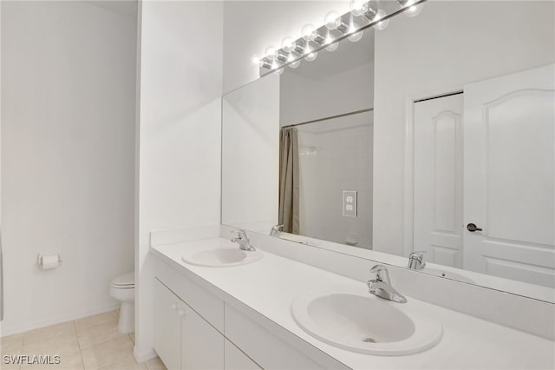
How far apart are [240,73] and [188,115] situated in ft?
1.60

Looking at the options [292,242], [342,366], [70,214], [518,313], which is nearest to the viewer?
[342,366]

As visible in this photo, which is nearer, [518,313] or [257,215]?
[518,313]

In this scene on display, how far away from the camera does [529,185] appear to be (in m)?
0.86

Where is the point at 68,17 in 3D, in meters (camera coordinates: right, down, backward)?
(-1.74, -1.39, -2.35)

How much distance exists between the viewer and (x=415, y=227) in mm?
1127

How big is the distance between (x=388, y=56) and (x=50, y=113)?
2.56 metres

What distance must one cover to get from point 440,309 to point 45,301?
2824 mm

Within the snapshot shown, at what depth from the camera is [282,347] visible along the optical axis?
87cm

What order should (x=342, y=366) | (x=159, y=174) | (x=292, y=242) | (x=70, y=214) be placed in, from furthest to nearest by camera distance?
(x=70, y=214)
(x=159, y=174)
(x=292, y=242)
(x=342, y=366)

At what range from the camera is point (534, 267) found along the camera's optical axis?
0.85m

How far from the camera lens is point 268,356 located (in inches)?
36.1

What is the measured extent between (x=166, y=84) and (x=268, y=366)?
1802 mm

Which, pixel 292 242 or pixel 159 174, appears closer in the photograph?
pixel 292 242

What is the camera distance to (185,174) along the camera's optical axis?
204cm

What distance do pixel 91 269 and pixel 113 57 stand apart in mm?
1909

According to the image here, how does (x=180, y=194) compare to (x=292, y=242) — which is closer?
(x=292, y=242)

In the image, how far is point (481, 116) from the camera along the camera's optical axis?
0.95 metres

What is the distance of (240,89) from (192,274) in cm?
133

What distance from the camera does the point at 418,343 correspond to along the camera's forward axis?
74cm

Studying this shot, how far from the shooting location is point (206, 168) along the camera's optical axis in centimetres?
216

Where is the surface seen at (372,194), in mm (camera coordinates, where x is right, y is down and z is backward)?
(431, 41, -1282)

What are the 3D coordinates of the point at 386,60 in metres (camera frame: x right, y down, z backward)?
(0.47, -0.54, -1.22)
